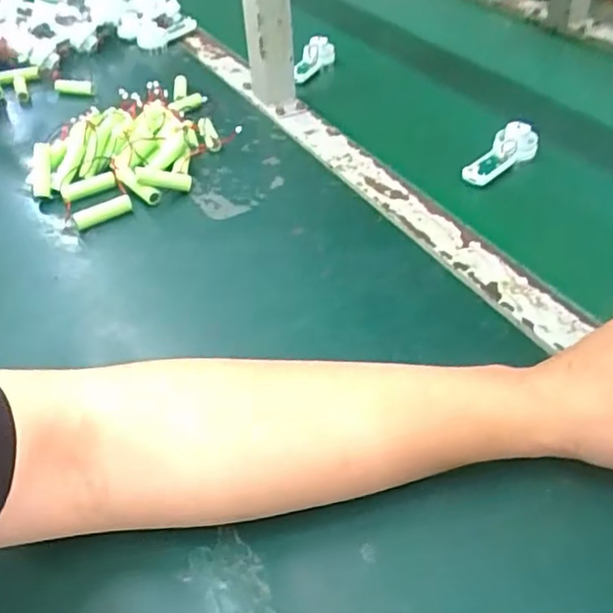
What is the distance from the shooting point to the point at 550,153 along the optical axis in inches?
24.94

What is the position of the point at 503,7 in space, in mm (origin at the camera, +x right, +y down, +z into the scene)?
(295, -448, 969)

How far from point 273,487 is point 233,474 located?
22 mm

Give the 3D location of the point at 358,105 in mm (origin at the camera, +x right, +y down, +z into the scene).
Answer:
(65, -248, 799)

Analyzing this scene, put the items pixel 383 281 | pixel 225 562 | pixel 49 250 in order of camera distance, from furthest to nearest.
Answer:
pixel 49 250 > pixel 383 281 > pixel 225 562

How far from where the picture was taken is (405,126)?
811 millimetres

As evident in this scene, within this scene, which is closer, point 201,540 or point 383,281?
point 201,540

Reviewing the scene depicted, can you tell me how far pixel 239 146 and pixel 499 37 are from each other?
1.967ft

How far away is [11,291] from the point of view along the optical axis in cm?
50.2

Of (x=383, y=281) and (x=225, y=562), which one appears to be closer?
(x=225, y=562)

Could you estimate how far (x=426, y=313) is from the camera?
0.449m

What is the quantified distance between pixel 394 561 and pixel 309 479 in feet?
0.190

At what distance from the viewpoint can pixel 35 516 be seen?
0.961ft

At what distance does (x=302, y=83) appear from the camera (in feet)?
2.642

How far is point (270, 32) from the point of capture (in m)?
0.687

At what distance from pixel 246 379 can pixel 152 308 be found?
0.181m

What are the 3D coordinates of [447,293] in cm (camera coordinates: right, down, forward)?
(10.1, -1.0, 46.4)

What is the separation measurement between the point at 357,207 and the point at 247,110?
221 mm

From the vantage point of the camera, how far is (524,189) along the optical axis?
0.623 meters

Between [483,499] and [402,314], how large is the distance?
152 mm

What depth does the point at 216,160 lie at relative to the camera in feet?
2.061

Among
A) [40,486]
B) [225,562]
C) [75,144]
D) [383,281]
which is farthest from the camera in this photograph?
[75,144]
